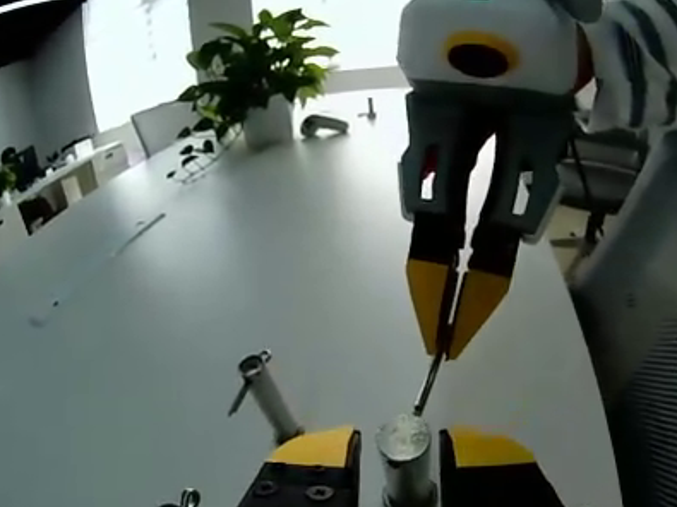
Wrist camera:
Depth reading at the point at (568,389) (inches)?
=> 7.0 in.
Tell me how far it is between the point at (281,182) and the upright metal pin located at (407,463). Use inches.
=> 21.3 in.
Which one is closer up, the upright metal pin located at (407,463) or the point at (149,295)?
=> The upright metal pin located at (407,463).
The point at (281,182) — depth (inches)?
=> 23.7 in.
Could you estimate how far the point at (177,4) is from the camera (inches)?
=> 95.2 in.
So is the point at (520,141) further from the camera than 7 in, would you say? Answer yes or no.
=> No.
